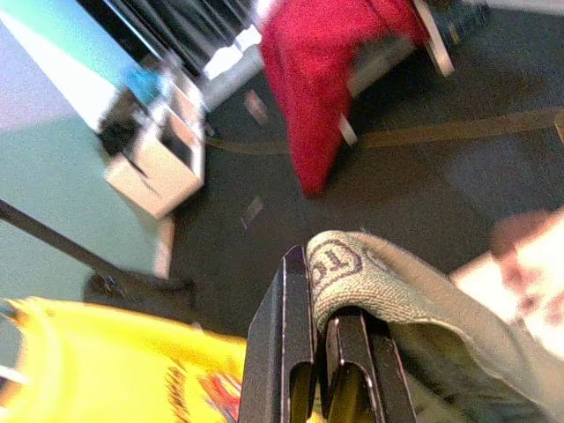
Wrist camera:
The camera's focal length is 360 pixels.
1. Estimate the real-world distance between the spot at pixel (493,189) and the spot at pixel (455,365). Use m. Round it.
About 0.99 m.
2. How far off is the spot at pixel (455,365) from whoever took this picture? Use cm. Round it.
About 9 cm.
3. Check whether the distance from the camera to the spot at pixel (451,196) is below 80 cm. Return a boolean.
False
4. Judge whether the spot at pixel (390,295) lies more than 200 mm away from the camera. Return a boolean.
False
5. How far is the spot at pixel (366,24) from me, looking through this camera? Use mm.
About 1060 mm.
